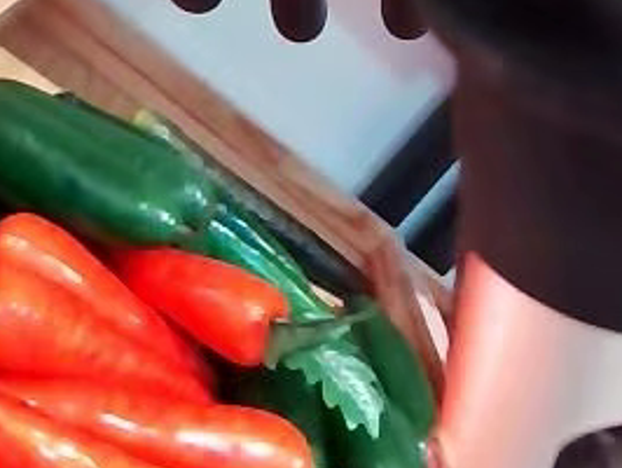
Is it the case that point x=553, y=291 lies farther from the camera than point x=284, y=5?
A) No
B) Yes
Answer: A
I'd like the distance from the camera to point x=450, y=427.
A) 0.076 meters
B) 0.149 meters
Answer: A
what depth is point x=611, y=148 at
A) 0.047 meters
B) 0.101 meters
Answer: A
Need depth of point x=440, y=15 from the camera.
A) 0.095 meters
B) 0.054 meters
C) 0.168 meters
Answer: B
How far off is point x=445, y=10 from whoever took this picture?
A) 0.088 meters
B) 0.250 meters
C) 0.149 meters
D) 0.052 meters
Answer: D
